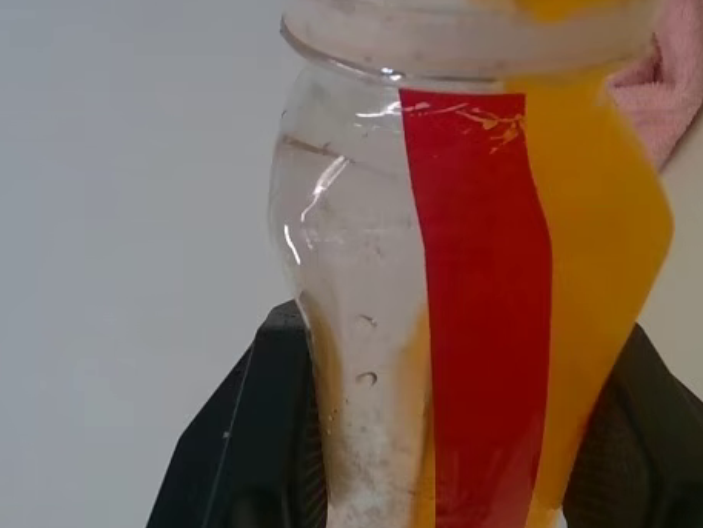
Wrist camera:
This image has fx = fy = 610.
Operator: Camera-to-red stripe label at (480, 347) range?
Robot: 2.4 inches.
Operator: what is distance of the spot at pixel (369, 447) to the camera
Robot: 2.9 inches.
Operator: How far does the spot at pixel (437, 368) lie from the point of view of this shot?
Robot: 2.5 inches.
Operator: Range to the spot at pixel (231, 393)?
Robot: 2.8 inches.
Operator: What's the depth to the spot at pixel (362, 417)?
Robot: 2.8 inches.
Operator: So how far away from us is the spot at pixel (539, 416) in this picture?
Robot: 2.6 inches.
